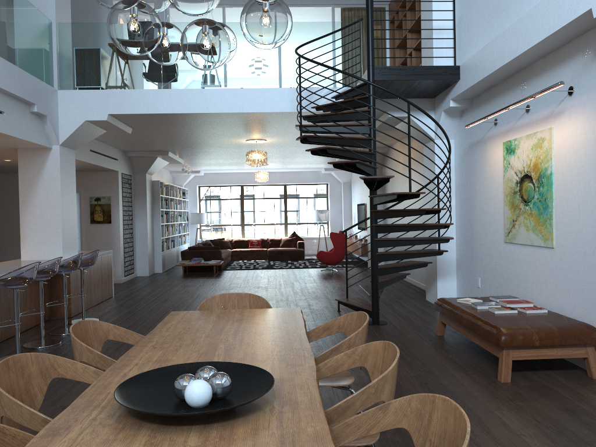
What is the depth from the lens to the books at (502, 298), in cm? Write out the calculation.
Edges: (489, 299), (518, 298)
Actual span parallel to the image plane ≈ 32.1 cm
Apparent span = sqrt((518 - 489)^2 + (299 - 298)^2) = 29 px
Focal length ≈ 520 px
Depth = focal length * actual span / apparent span = 520 * 32.1 / 29 = 575.6 cm
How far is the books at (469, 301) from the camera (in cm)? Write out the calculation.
Edges: (456, 301), (482, 301)
Actual span parallel to the image plane ≈ 28.4 cm
Apparent span = 482 - 456 = 26 px
Depth = focal length * actual span / apparent span = 520 * 28.4 / 26 = 568.0 cm
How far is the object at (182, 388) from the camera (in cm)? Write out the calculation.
Edges: (189, 373), (177, 398)
Actual span parallel to the image plane ≈ 10.4 cm
Apparent span = sqrt((189 - 177)^2 + (398 - 373)^2) = 28 px
Depth = focal length * actual span / apparent span = 520 * 10.4 / 28 = 193.1 cm
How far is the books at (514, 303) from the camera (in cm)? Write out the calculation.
Edges: (499, 303), (533, 303)
Actual span parallel to the image plane ≈ 35.2 cm
Apparent span = 533 - 499 = 34 px
Depth = focal length * actual span / apparent span = 520 * 35.2 / 34 = 538.4 cm
